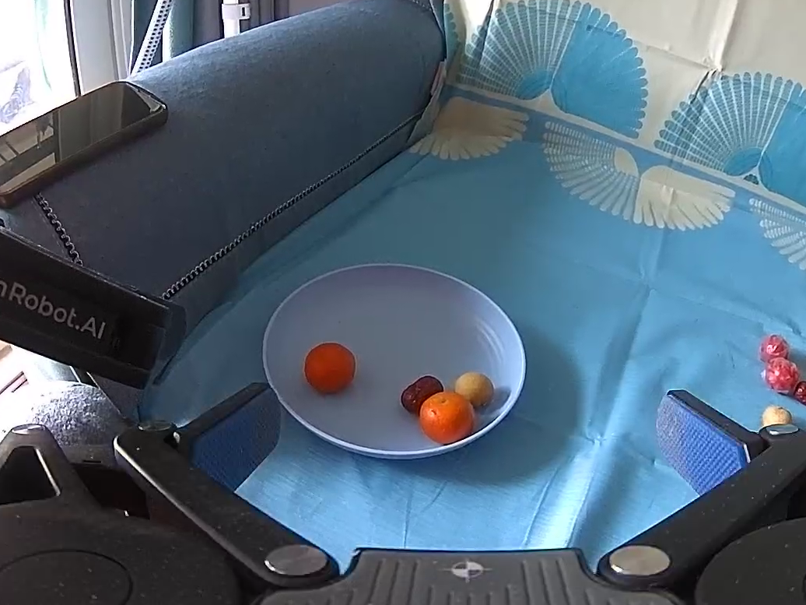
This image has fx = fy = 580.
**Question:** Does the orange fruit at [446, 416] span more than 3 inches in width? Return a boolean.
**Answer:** false

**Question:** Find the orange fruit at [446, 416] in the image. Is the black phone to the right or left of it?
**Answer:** left

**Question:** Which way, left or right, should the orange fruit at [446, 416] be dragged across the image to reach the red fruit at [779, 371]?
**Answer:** right

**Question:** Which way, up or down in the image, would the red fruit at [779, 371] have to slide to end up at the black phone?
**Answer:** up

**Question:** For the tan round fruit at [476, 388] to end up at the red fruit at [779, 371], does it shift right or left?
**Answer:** right

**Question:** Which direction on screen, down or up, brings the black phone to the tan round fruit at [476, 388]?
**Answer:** down

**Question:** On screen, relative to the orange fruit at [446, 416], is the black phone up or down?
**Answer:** up

